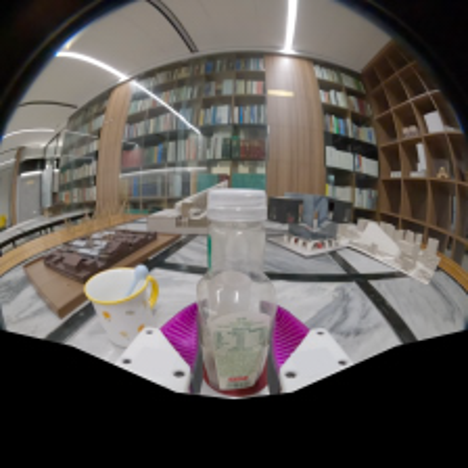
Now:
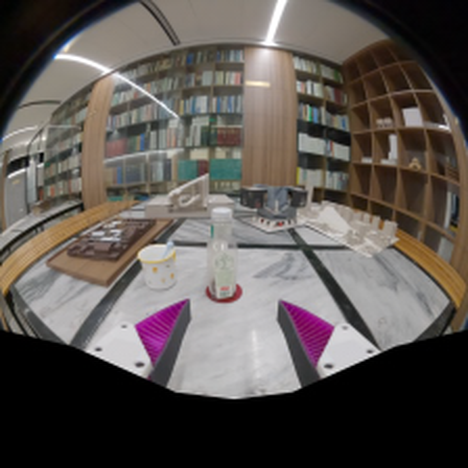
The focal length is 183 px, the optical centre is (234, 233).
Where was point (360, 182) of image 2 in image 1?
[389, 200]
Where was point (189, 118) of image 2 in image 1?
[209, 128]
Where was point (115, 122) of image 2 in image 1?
[132, 131]
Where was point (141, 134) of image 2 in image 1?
[158, 145]
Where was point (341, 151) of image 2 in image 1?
[370, 166]
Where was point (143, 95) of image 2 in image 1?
[161, 103]
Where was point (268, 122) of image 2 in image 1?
[294, 134]
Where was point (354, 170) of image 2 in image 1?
[383, 186]
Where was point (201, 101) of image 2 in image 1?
[222, 111]
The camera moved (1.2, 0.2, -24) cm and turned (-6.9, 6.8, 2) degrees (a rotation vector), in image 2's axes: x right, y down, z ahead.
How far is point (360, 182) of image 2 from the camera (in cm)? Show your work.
Same point in image 1: (389, 200)
Lens distortion: too large to triangulate
Depth by eye ≈ 233.0 cm
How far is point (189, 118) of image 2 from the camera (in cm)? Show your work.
Same point in image 1: (209, 128)
Lens distortion: too large to triangulate
Depth by eye ≈ 212.2 cm
